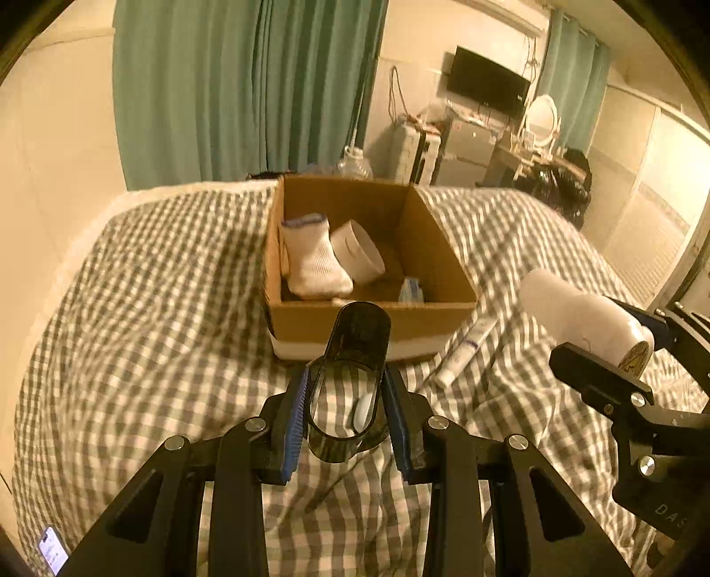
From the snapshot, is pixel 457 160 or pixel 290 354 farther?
pixel 457 160

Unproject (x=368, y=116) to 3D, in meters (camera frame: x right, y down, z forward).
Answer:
(0.196, -1.516, 1.830)

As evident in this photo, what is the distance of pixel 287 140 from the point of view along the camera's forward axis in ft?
6.496

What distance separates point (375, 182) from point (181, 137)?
1098 millimetres

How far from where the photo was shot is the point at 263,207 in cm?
43.3

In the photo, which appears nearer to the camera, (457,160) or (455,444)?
(455,444)

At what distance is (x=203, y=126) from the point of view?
1.047 m

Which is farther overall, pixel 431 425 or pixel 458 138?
pixel 458 138

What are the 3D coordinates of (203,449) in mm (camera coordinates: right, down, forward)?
(-43, 44, 66)

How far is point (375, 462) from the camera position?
0.658ft

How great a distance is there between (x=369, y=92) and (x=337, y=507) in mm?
2380

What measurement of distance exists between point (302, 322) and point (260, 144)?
2.255 metres

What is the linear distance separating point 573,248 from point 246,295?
53.2cm

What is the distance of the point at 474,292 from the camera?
9.19 inches

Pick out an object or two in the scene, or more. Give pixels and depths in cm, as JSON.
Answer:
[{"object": "white cylinder tub", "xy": [357, 253], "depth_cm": 30.6}, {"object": "white tube", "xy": [466, 351], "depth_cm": 29.9}, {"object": "checked bedspread", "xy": [133, 311], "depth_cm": 25.4}, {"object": "ribbed white sock", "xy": [311, 262], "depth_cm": 30.4}]

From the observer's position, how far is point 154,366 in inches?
8.09

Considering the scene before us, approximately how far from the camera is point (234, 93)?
1.243 metres

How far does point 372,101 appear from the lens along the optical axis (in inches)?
68.03
